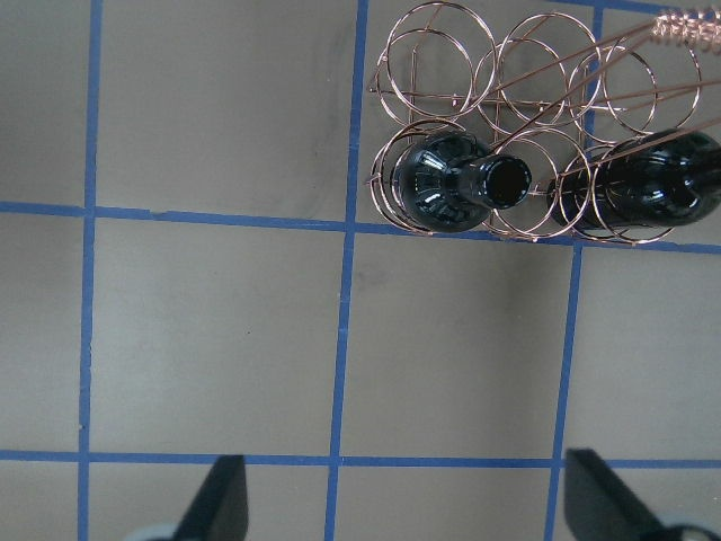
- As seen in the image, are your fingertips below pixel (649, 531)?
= no
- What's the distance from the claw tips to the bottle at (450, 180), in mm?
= 210
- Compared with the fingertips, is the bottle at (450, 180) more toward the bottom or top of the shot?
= top
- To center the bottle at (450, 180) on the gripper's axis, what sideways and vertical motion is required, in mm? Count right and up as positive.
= 41, 97
